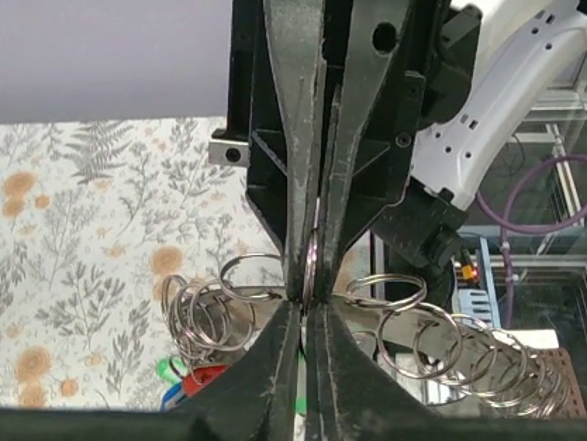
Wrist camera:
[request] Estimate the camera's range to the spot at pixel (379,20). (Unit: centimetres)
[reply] 16.0 centimetres
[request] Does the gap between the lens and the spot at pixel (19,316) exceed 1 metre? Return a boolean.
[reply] false
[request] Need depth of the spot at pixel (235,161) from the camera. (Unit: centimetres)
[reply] 21.4 centimetres
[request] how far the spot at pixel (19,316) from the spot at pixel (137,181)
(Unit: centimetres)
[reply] 22.3 centimetres
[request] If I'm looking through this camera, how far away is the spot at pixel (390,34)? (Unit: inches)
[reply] 6.4 inches
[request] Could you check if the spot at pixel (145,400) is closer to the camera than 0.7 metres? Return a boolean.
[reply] true
